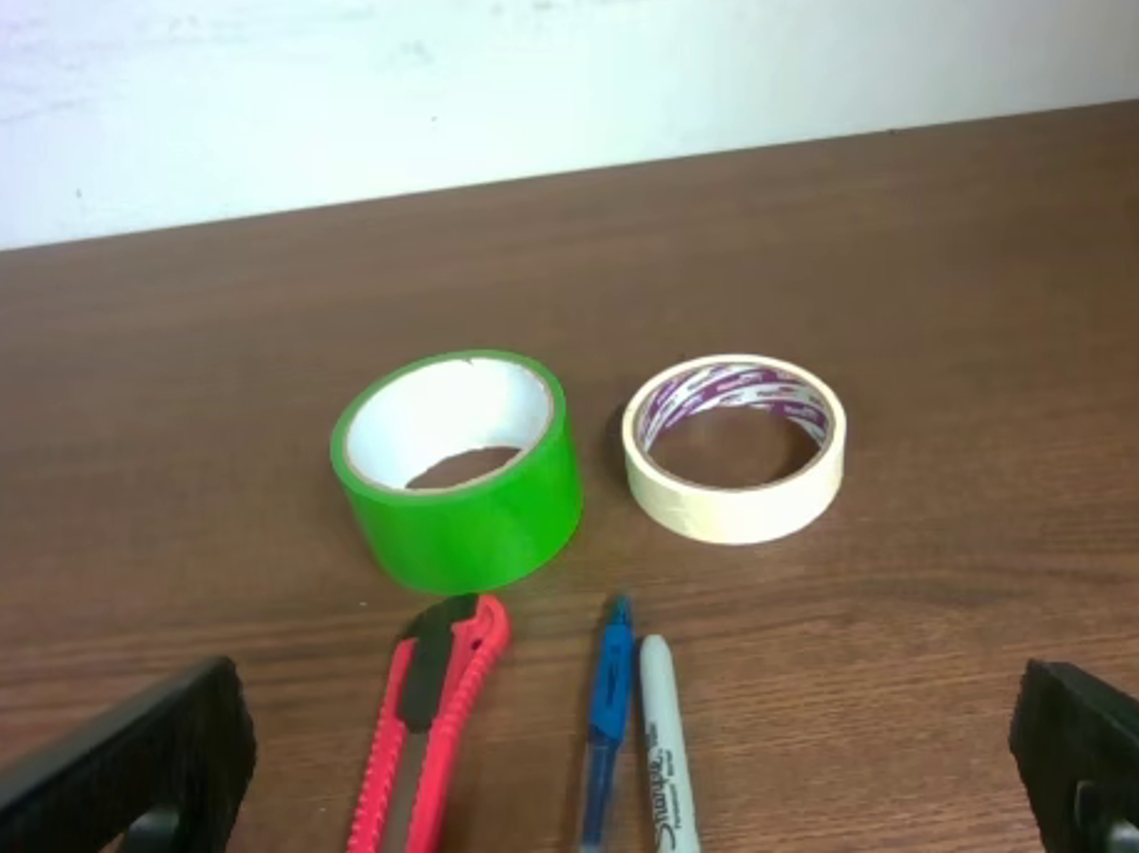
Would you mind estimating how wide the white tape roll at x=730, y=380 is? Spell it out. Eight centimetres
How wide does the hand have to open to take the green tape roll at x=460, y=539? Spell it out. Eight centimetres
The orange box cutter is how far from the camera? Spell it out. Twenty-eight centimetres
